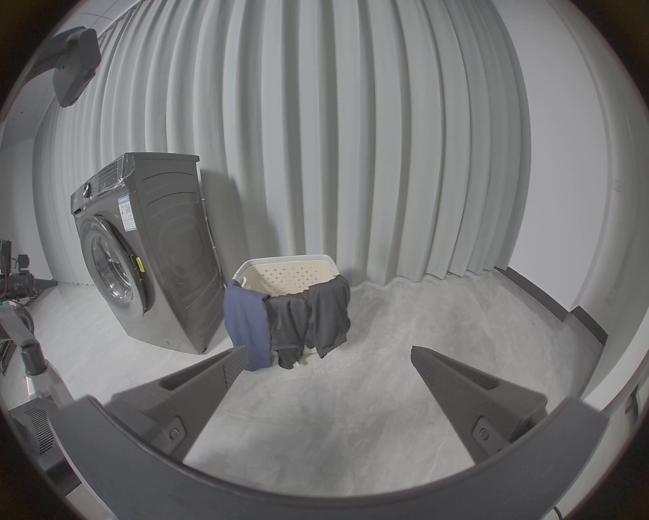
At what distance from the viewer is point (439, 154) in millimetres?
766

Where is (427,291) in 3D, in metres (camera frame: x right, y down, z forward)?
(0.685, 0.207, 1.064)

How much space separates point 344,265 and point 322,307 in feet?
1.911

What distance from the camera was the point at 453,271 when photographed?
3.836ft

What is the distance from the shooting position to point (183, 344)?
1.945 feet

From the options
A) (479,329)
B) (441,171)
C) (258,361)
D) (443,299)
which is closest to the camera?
(258,361)

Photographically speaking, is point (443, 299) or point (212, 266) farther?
point (443, 299)

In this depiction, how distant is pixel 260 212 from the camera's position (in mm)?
929

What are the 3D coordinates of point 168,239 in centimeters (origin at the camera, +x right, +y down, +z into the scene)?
(-57.0, -7.7, 50.6)

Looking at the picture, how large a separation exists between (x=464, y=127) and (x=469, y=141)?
0.304ft

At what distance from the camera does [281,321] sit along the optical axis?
535 millimetres

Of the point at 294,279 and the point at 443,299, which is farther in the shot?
the point at 443,299

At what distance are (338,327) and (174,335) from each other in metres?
0.684

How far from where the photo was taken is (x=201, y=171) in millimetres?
737

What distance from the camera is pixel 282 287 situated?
80.6cm

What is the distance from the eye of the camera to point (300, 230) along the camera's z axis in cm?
98.1

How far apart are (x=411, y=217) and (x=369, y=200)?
295 millimetres
